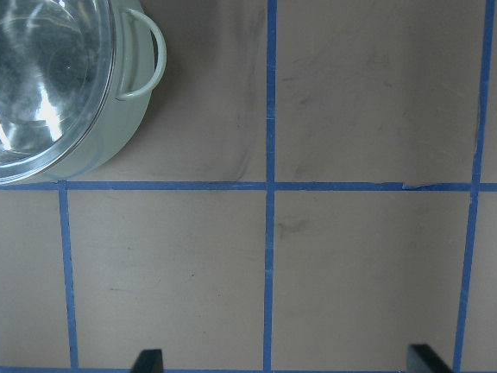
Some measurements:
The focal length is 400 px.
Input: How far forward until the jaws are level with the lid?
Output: about 24.0 centimeters
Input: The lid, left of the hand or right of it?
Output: left
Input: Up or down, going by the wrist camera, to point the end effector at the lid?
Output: up
